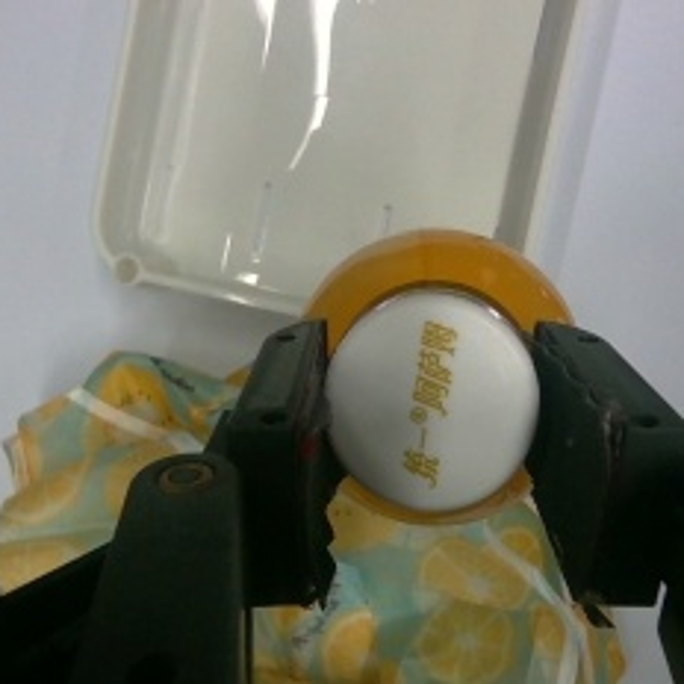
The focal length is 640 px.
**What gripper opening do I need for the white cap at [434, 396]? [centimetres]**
3.1

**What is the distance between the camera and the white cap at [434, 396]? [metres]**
0.095

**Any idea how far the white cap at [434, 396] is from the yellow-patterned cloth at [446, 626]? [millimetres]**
251

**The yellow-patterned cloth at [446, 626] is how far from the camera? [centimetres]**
31.0

